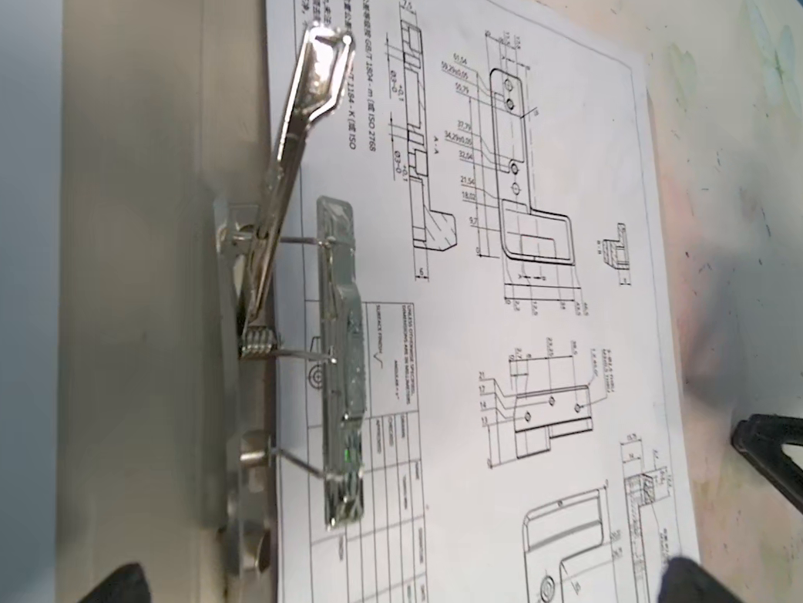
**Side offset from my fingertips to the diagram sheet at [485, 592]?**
right by 0.029 m

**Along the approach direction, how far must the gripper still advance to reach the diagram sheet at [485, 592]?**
0.049 m

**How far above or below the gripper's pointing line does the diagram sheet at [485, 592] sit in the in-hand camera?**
down by 0.077 m

